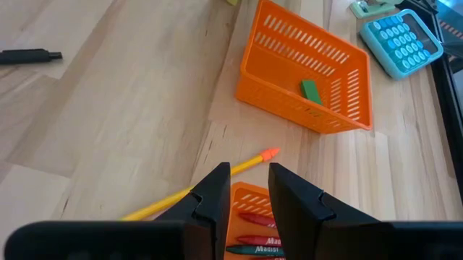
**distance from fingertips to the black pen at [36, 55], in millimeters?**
221 mm from the fingertips.

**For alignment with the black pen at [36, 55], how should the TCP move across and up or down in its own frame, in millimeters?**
You'd move 180 mm left and 47 mm up.

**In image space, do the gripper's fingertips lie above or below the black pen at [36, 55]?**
The gripper's fingertips appear below the black pen at [36, 55] in the photo.

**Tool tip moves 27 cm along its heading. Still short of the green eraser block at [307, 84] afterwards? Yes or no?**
No

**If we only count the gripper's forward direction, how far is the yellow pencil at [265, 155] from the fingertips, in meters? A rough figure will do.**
About 0.12 m.

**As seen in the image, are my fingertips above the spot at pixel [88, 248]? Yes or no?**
Yes.

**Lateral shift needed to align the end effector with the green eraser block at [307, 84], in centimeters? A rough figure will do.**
9 cm right, approximately.

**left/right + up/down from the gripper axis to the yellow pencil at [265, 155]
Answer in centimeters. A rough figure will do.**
It's 3 cm right and 5 cm down.

